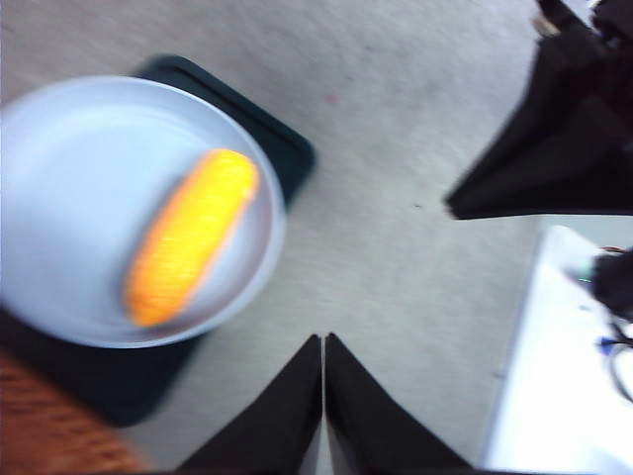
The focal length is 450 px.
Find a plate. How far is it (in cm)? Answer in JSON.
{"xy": [69, 158], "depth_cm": 33.4}
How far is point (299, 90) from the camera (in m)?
0.440
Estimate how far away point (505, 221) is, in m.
0.461
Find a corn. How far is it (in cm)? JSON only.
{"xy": [192, 236], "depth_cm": 29.7}
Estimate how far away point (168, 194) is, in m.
0.350
